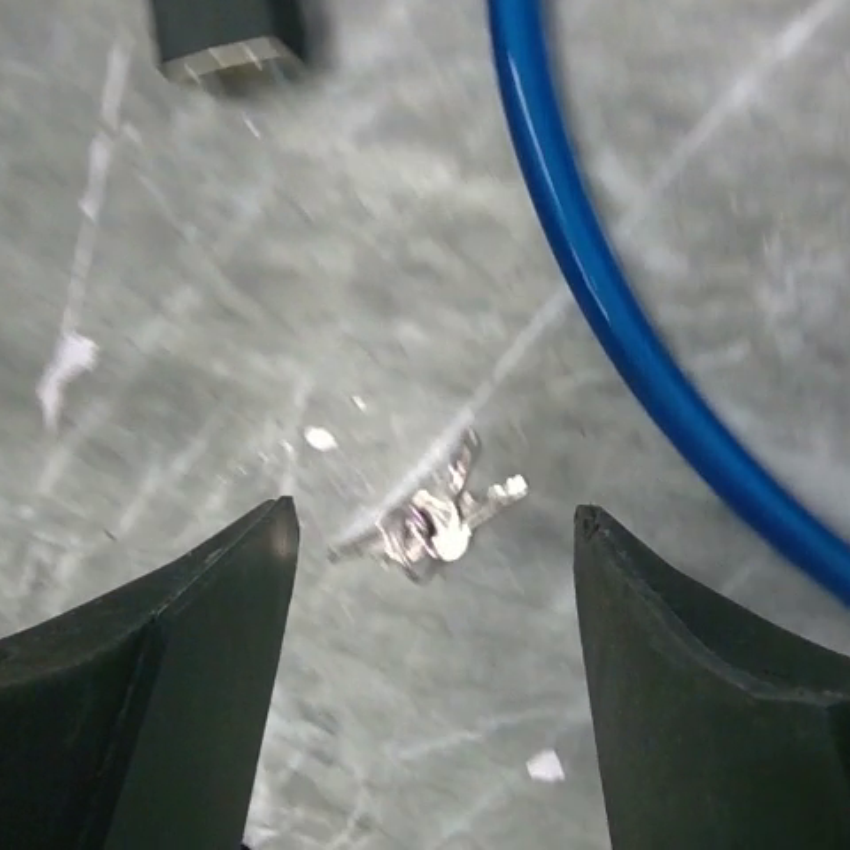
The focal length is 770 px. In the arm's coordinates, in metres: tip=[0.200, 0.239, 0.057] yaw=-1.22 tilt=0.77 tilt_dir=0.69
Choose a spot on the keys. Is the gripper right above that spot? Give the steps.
Keys: at (440, 526)
Spot straight below the gripper: (496, 467)
Offset right in the picture ≈ -0.015 m
Offset up in the picture ≈ -0.017 m
Picture right, in the arm's axes = (cos(yaw), sin(yaw)) = (cos(-1.22), sin(-1.22)) = (0.344, -0.939)
Picture up, in the arm's axes = (-sin(yaw), cos(yaw)) = (0.939, 0.344)
Move = offset right × picture right + offset up × picture up = -0.015 × (0.344, -0.939) + (-0.017) × (0.939, 0.344) = (-0.021, 0.008) m
Goal = tip + move = (0.200, 0.239) + (-0.021, 0.008) = (0.179, 0.247) m
Length of the move = √((-0.021)² + 0.008²) = 0.022 m
Lined up (within 0.02 m)? 0.022 ≥ 0.02, so no
